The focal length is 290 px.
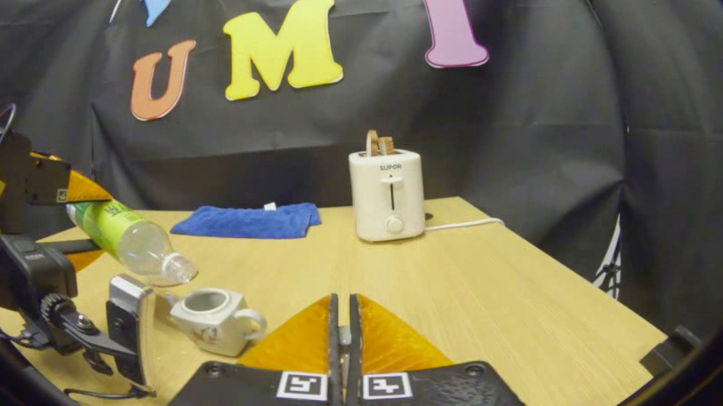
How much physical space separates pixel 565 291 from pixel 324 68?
72.7 cm

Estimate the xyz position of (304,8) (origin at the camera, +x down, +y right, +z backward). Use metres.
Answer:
(-0.618, -0.156, -0.608)

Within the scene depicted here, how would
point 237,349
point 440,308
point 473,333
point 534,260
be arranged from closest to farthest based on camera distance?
point 237,349
point 473,333
point 440,308
point 534,260

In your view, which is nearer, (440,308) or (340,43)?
(440,308)

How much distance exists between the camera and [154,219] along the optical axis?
27.04 inches

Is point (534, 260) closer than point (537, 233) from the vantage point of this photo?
Yes

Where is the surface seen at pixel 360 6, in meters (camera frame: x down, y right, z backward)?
(-0.588, 0.005, -0.583)

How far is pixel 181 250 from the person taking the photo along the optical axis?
477mm

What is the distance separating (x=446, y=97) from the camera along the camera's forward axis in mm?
615

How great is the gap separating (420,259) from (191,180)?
728 mm

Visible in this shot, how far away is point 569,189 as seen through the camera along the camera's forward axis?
0.58 metres

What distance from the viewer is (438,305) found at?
287 mm

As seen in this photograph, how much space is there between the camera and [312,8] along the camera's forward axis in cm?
60.5

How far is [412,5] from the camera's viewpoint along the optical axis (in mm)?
546

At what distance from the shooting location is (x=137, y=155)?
77.6 cm

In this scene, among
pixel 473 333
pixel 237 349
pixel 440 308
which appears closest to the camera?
pixel 237 349

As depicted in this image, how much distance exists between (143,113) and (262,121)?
53.0 cm

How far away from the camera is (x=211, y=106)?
71.1cm

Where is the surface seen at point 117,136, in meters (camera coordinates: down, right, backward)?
(-0.259, -0.946, -0.766)

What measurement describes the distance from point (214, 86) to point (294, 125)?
313mm

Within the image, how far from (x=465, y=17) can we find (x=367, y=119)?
401 mm

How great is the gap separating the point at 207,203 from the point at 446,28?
876 millimetres
